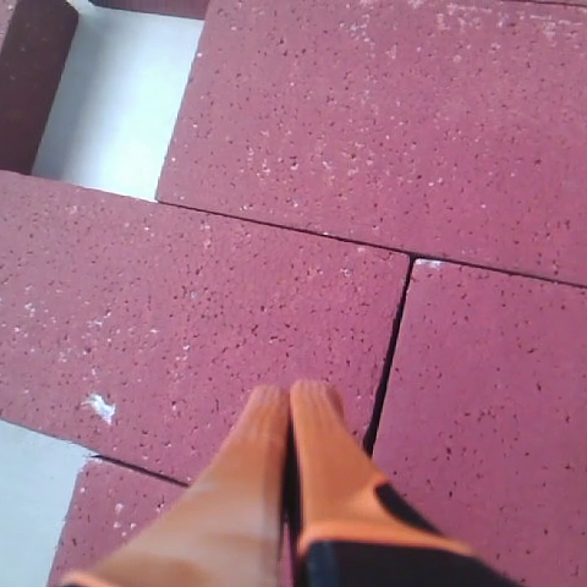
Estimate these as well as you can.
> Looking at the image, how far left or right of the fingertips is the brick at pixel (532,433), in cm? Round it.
Right 9 centimetres.
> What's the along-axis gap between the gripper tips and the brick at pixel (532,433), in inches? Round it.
Roughly 4 inches.
